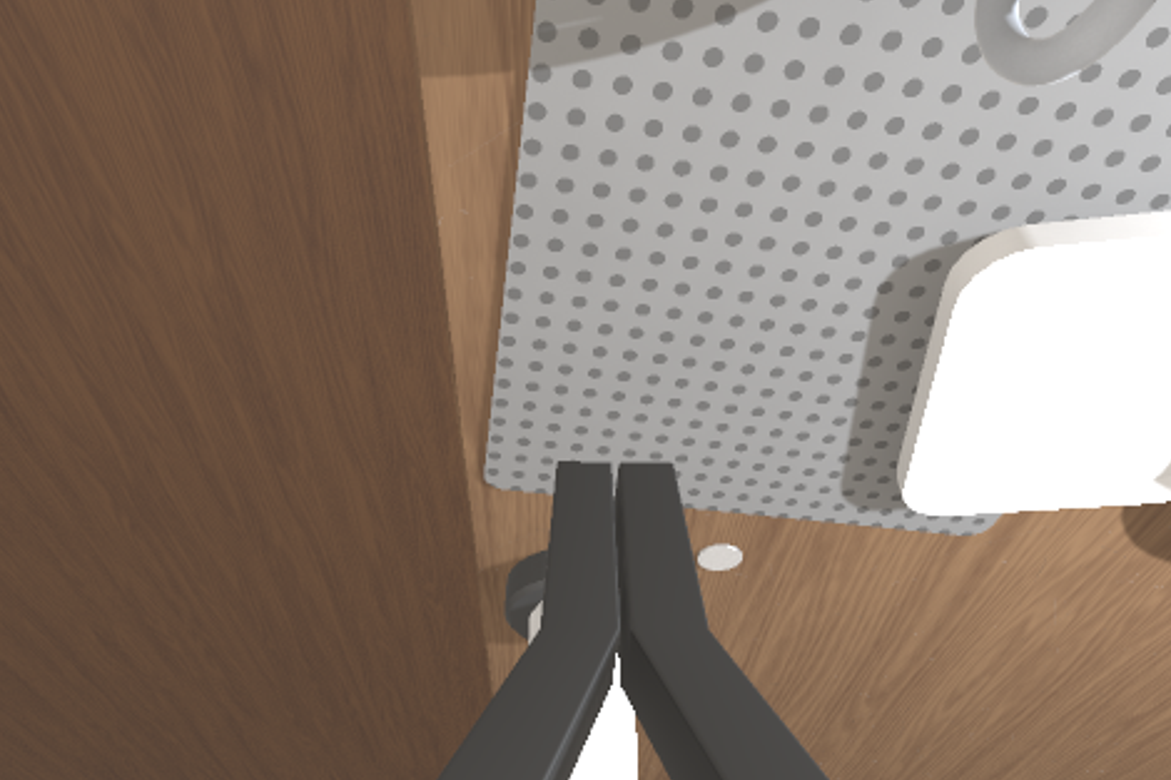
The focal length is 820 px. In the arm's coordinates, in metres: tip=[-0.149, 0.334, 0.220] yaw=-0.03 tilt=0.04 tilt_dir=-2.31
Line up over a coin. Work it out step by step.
Coin: at (718, 556)
Spot straight below the gripper: (602, 19)
Offset right in the picture ≈ 0.083 m
Offset up in the picture ≈ -0.293 m
Picture right, in the arm's axes = (cos(yaw), sin(yaw)) = (cos(-0.03), sin(-0.03)) = (1.000, -0.030)
Picture up, in the arm's axes = (-sin(yaw), cos(yaw)) = (0.030, 1.000)
Move = offset right * picture right + offset up * picture up = 0.083 * (1.000, -0.030) + (-0.293) * (0.030, 1.000) = (0.074, -0.295) m
Target = tip + move = (-0.149, 0.334) + (0.074, -0.295) = (-0.075, 0.039) m
Distance to move = sqrt(0.074^2 + (-0.295)^2) = 0.304 m
Lined up to begin with (within 0.02 m)? 0.304 >= 0.02, so no
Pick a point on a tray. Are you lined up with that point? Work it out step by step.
Tray: at (1092, 365)
Spot straight below the gripper: (602, 19)
Offset right in the picture ≈ 0.211 m
Offset up in the picture ≈ -0.131 m
Picture right, in the arm's axes = (cos(yaw), sin(yaw)) = (cos(-0.03), sin(-0.03)) = (1.000, -0.030)
Picture up, in the arm's axes = (-sin(yaw), cos(yaw)) = (0.030, 1.000)
Move = offset right * picture right + offset up * picture up = 0.211 * (1.000, -0.030) + (-0.131) * (0.030, 1.000) = (0.207, -0.137) m
Target = tip + move = (-0.149, 0.334) + (0.207, -0.137) = (0.058, 0.197) m
Distance to move = sqrt(0.207^2 + (-0.137)^2) = 0.248 m
Lined up (within 0.02 m)? 0.248 >= 0.02, so no
